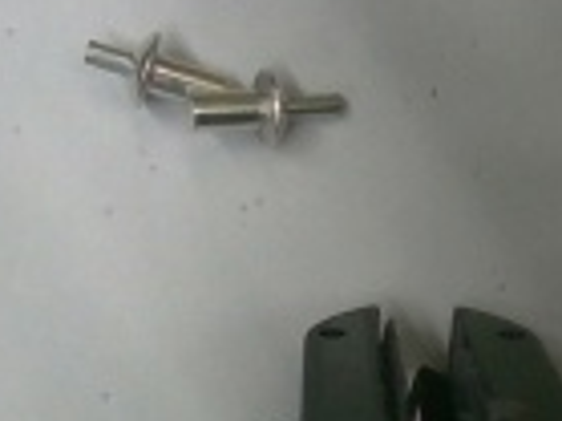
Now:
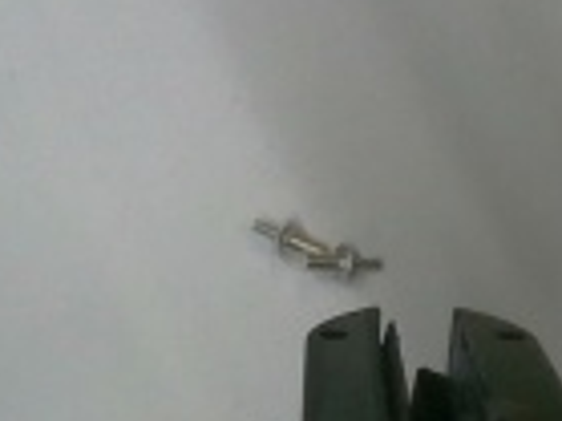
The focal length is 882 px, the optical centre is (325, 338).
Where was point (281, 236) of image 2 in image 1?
[140, 68]
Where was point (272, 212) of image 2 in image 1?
[124, 25]
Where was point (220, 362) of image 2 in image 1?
[60, 317]
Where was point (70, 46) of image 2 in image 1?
out of view
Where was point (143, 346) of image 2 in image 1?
out of view
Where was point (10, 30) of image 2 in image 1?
out of view
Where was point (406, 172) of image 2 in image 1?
out of view
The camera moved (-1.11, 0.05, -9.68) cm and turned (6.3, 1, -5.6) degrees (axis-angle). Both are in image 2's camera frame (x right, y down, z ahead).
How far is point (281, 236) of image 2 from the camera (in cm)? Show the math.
In image 1: (140, 68)
Lens distortion: small
With the camera's turn undone = (140, 68) rotated by (-6.3, -1, 5.6) degrees = (151, 153)
Parallax in x = 151 - 281 = -130 px
Pixels from centre = 151 - 325 = -174 px
Depth = (focal length * move right - pixels from centre * move ahead) / parallax = (882 * (-1.11) - (-174) * (-9.68)) / (-130) = (-979.02 - 1684.32) / (-130) = -2663.34 / (-130) = 20.5 cm
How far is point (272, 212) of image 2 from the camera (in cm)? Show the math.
In image 1: (124, 25)
Lens distortion: small
With the camera's turn undone = (124, 25) rotated by (-6.3, -1, 5.6) degrees = (141, 111)
Parallax in x = 141 - 272 = -131 px
Pixels from centre = 141 - 325 = -184 px
Depth = (focal length * move right - pixels from centre * move ahead) / parallax = (882 * (-1.11) - (-184) * (-9.68)) / (-131) = (-979.02 - 1781.12) / (-131) = -2760.14 / (-131) = 21.1 cm
